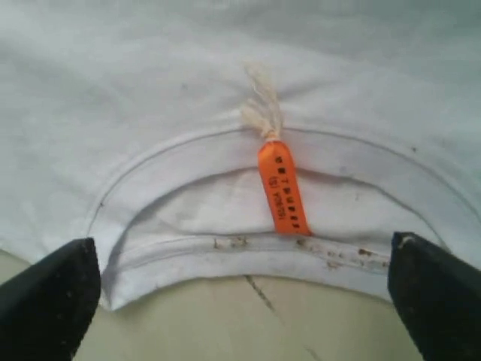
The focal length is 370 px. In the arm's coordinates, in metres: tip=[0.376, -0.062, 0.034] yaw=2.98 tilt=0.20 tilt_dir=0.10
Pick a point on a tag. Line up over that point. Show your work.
Tag: at (283, 188)
Going straight down, the gripper lands at: (262, 197)
Error right in the picture: about 0.009 m
Error up in the picture: about 0.011 m
Picture right, in the arm's axes = (cos(yaw), sin(yaw)) = (cos(2.98), sin(2.98)) = (-0.987, 0.161)
Picture up, in the arm's axes = (-sin(yaw), cos(yaw)) = (-0.161, -0.987)
Move = error right * picture right + error up * picture up = 0.009 * (-0.987, 0.161) + 0.011 * (-0.161, -0.987) = (-0.011, -0.009) m
Goal = tip + move = (0.376, -0.062) + (-0.011, -0.009) = (0.365, -0.071) m
Length of the move = sqrt((-0.011)^2 + (-0.009)^2) = 0.014 m
Lined up before moving (within 0.02 m)? 0.014 < 0.02, so yes
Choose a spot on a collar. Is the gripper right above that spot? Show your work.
Collar: at (225, 264)
Going straight down, the gripper lands at: (262, 197)
Error right in the picture: about -0.017 m
Error up in the picture: about -0.038 m
Picture right, in the arm's axes = (cos(yaw), sin(yaw)) = (cos(2.98), sin(2.98)) = (-0.987, 0.161)
Picture up, in the arm's axes = (-sin(yaw), cos(yaw)) = (-0.161, -0.987)
Move = error right * picture right + error up * picture up = -0.017 * (-0.987, 0.161) + (-0.038) * (-0.161, -0.987) = (0.023, 0.035) m
Goal = tip + move = (0.376, -0.062) + (0.023, 0.035) = (0.399, -0.027) m
Length of the move = sqrt(0.023^2 + 0.035^2) = 0.042 m
Lined up (within 0.02 m)? 0.042 >= 0.02, so no
